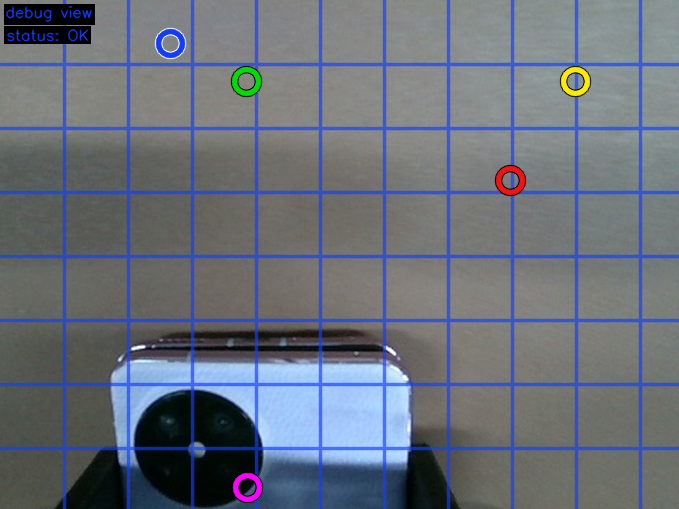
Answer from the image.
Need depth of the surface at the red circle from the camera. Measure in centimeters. 13.3 cm
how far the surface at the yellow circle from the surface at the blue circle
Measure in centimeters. 9.5 cm
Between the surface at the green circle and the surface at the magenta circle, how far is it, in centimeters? 9.8 cm
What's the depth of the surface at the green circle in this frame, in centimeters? 12.8 cm
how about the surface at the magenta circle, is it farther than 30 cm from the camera no
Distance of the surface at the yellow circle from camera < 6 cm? no
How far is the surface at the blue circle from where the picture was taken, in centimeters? 12.6 cm
